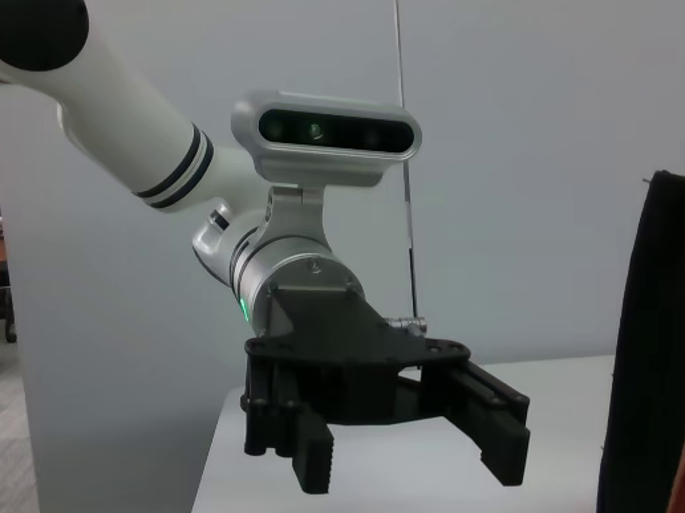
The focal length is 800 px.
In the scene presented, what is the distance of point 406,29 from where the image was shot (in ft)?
2.462

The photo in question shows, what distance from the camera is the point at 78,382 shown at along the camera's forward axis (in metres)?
0.782

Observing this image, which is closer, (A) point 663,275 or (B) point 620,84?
(A) point 663,275

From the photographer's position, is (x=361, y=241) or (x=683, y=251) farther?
(x=361, y=241)

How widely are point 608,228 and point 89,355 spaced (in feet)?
1.707

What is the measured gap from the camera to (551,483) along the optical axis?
52.7 cm

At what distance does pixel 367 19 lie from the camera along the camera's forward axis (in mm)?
746

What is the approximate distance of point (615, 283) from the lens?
80.5cm

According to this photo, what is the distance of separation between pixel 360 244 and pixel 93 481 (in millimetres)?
354

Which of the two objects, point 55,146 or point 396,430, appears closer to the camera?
point 396,430

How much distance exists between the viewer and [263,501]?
522 millimetres

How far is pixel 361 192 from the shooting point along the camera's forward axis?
77.0 cm

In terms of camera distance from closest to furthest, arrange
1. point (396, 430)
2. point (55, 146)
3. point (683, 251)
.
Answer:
1. point (683, 251)
2. point (396, 430)
3. point (55, 146)

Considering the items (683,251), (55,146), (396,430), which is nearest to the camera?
(683,251)

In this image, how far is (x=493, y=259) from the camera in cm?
79.2

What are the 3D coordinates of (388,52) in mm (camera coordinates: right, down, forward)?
(43, -191, 752)

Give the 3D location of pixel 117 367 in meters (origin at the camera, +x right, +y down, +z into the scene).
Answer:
(-0.219, 0.109, 0.782)

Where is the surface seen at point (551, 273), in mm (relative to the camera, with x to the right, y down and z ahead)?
(206, 17, 799)

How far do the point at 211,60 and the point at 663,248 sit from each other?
53.9cm

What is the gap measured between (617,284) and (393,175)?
24.9cm

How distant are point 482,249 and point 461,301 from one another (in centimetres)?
5.5

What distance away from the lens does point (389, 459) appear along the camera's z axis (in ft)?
1.909

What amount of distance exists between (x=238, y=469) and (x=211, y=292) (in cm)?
23.9
